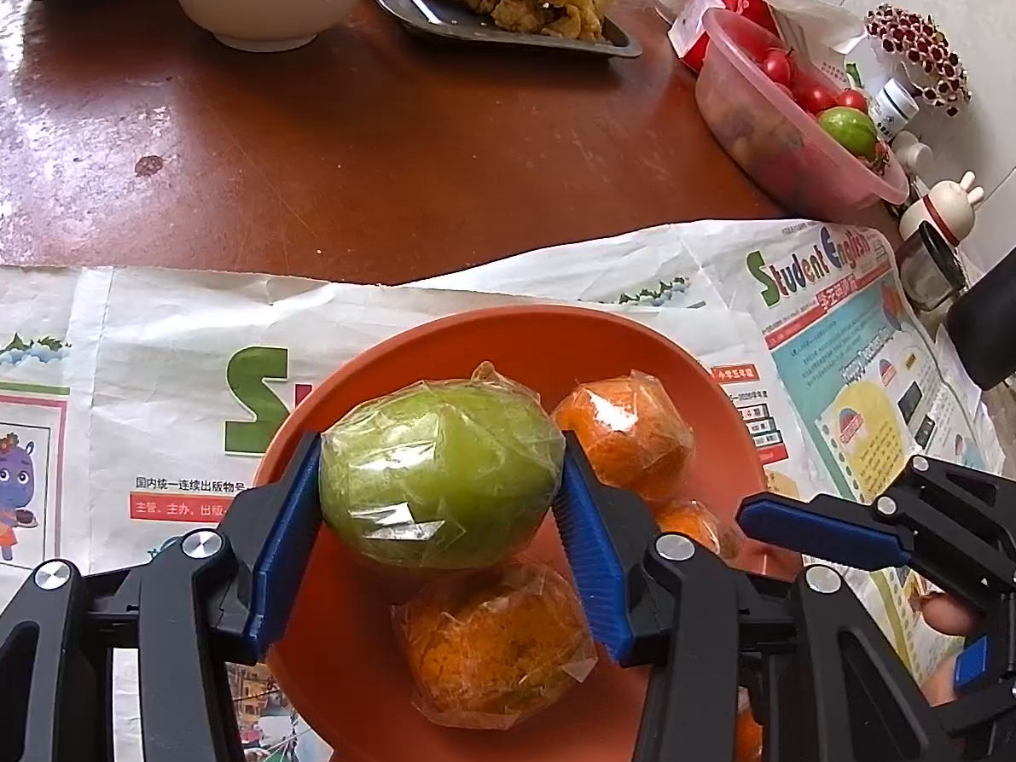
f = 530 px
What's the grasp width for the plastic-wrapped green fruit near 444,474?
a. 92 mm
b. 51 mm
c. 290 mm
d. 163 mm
b

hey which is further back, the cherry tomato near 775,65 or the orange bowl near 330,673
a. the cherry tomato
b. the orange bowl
a

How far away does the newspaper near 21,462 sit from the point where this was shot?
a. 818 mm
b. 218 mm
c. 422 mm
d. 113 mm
d

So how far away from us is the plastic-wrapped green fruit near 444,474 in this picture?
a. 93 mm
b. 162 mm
a

